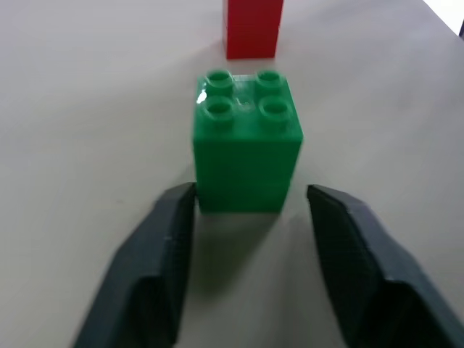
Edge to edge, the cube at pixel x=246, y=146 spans 1.2 inches.
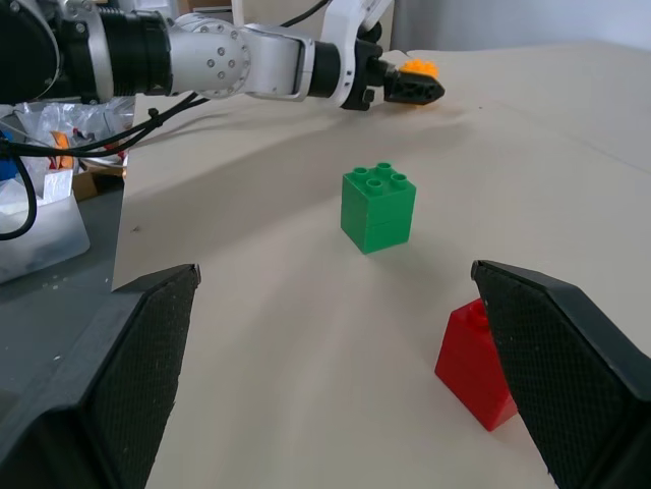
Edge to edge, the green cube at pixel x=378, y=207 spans 1.7 inches.
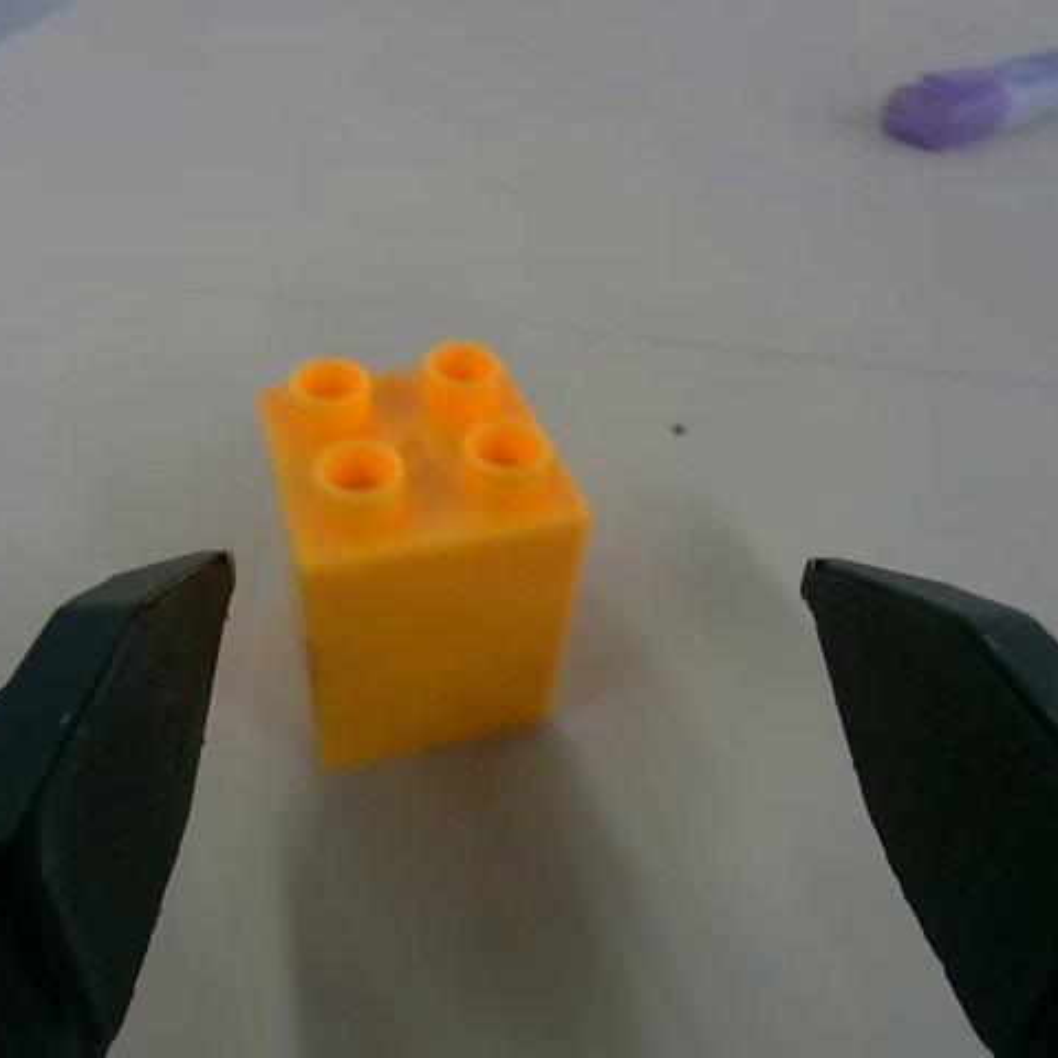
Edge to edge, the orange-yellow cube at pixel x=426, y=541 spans 1.3 inches.
